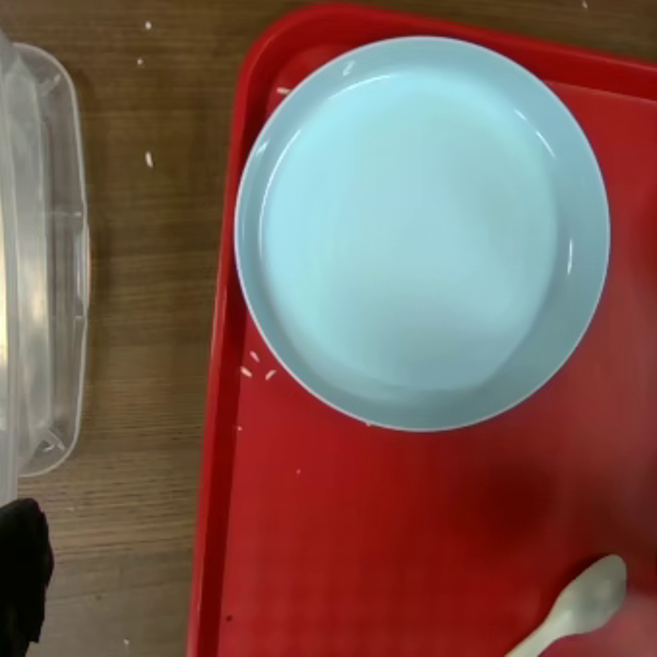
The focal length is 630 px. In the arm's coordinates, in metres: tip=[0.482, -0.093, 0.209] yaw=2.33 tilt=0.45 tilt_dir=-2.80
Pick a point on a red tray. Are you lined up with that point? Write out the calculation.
Red tray: at (256, 363)
Where the gripper would land: (270, 359)
Offset right in the picture ~ -0.006 m
Offset up in the picture ~ -0.002 m
Picture right, in the arm's axes = (cos(yaw), sin(yaw)) = (cos(2.33), sin(2.33)) = (-0.688, 0.725)
Picture up, in the arm's axes = (-sin(yaw), cos(yaw)) = (-0.725, -0.688)
Move = offset right * picture right + offset up * picture up = -0.006 * (-0.688, 0.725) + (-0.002) * (-0.725, -0.688) = (0.006, -0.003) m
New position = tip + move = (0.482, -0.093) + (0.006, -0.003) = (0.488, -0.096) m
Length of the move = sqrt(0.006**2 + (-0.003)**2) = 0.007 m
Lined up (within 0.02 m)? 0.007 < 0.02, so yes
